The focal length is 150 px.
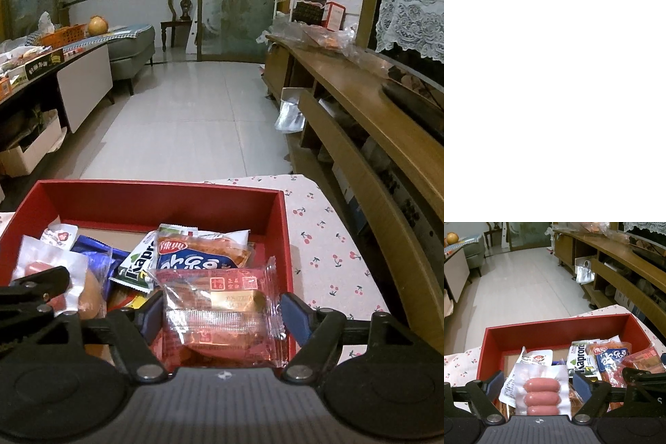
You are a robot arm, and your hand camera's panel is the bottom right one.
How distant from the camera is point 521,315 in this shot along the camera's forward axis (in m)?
0.849

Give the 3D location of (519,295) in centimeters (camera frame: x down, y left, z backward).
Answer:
(-26.9, 24.7, -101.4)

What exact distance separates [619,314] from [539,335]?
16.4cm

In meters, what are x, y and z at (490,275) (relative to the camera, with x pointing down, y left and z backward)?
(-0.591, 0.637, -1.342)

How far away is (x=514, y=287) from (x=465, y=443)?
1188mm

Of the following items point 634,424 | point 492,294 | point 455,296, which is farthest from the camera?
point 492,294

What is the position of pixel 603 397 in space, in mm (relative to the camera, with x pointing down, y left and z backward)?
(38, -30, -80)

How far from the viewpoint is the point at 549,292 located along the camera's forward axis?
1.030 m

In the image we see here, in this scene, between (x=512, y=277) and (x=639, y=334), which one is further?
(x=512, y=277)

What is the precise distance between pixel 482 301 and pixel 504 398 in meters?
0.987

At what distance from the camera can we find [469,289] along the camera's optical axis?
1136mm

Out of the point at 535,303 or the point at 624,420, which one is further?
the point at 535,303

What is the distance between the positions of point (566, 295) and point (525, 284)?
0.370 m

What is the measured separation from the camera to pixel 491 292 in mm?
1066

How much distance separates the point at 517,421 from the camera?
0.056 m

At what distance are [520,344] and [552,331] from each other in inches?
2.58

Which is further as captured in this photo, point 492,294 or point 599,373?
point 492,294

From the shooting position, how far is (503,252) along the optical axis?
2080 mm

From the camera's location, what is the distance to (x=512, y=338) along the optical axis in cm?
26.9

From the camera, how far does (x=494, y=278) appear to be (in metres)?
1.271

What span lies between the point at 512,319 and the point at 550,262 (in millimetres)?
1046

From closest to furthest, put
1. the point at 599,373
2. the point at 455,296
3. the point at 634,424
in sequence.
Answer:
the point at 634,424, the point at 599,373, the point at 455,296

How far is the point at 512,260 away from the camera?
168.1 cm
